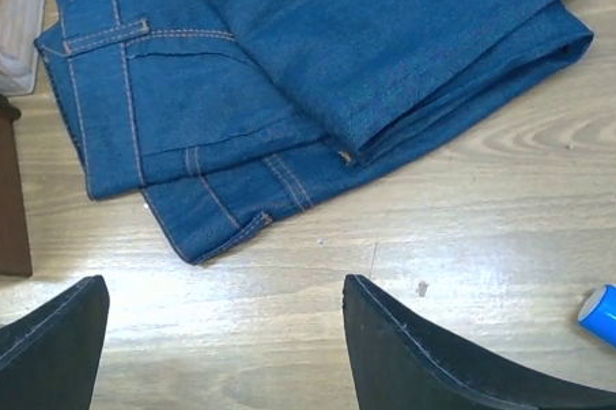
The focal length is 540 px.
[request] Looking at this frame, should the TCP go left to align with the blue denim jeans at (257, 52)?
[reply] no
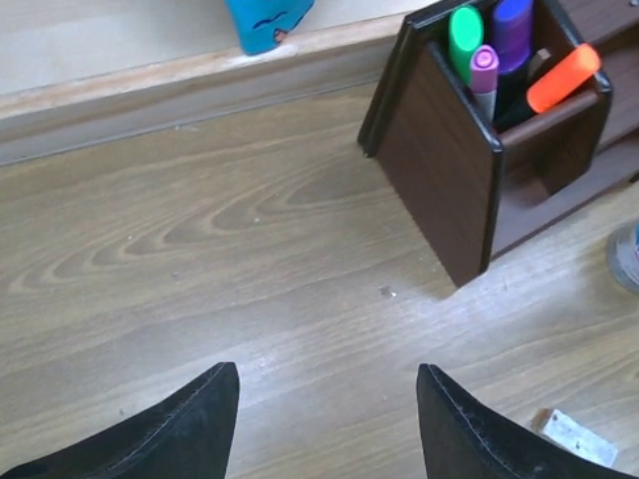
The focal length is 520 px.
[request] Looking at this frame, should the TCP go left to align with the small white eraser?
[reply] no
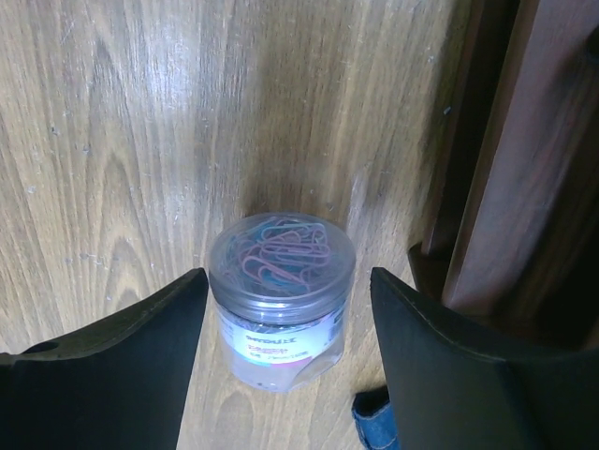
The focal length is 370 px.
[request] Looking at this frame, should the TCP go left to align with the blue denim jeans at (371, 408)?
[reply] no
